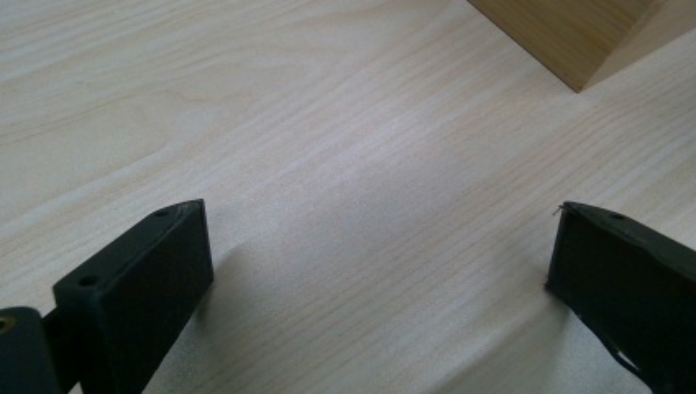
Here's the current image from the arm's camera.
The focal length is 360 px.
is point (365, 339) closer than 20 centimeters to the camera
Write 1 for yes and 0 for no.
1

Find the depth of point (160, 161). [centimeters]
Looking through the camera, point (160, 161) is about 11.7 centimeters away.

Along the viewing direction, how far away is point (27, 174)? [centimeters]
Point (27, 174) has a depth from the camera of 11.3 centimeters.

